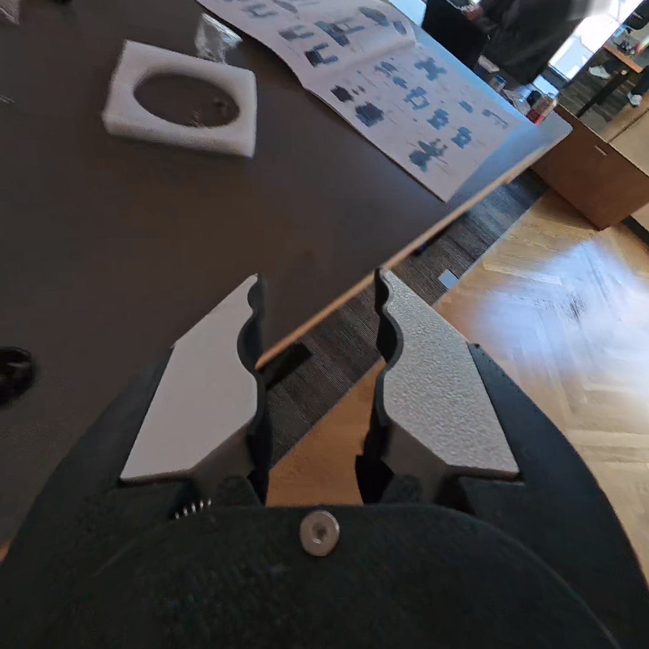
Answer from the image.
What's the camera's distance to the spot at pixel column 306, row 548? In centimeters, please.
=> 5cm
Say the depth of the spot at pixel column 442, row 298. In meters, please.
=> 1.74m
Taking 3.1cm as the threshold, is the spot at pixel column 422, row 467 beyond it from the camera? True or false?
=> true
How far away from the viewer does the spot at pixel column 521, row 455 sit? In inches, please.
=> 3in
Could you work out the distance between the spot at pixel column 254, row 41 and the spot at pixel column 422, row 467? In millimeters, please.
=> 489mm
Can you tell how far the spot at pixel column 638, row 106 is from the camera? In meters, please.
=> 2.17m
